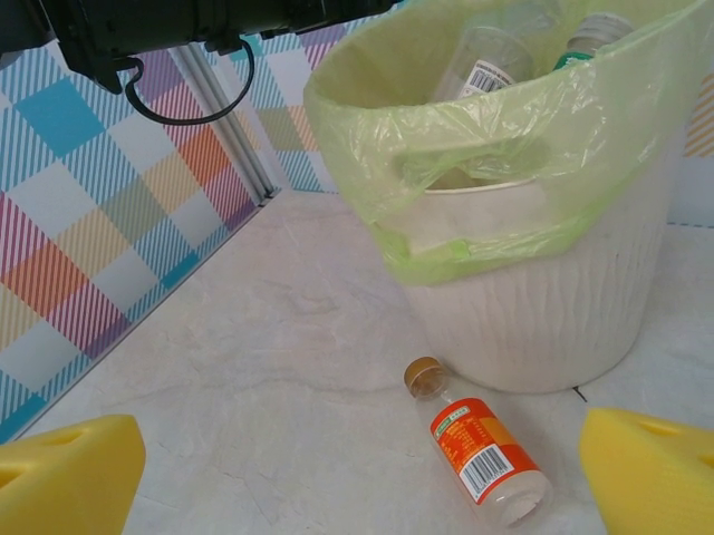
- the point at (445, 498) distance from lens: 36.6 centimeters
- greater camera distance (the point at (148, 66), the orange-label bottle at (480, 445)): The point at (148, 66)
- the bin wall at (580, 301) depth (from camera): 31.5 centimeters
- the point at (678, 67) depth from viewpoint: 21.3 centimeters
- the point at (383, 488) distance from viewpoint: 38.9 centimeters
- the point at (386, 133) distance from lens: 23.8 centimeters
